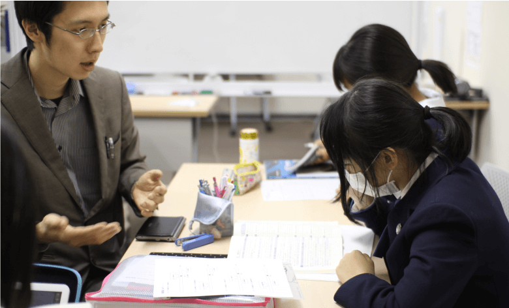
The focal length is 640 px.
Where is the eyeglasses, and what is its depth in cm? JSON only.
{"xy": [89, 30], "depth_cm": 144.5}
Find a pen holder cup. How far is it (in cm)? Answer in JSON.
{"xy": [213, 216], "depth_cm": 139.9}
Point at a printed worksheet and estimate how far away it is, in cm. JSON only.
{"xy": [220, 277], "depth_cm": 116.6}
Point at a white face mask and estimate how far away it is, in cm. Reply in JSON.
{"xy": [370, 189], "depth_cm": 129.0}
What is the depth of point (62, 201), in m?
1.517
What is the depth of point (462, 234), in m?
1.087
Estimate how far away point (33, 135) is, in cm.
145.5
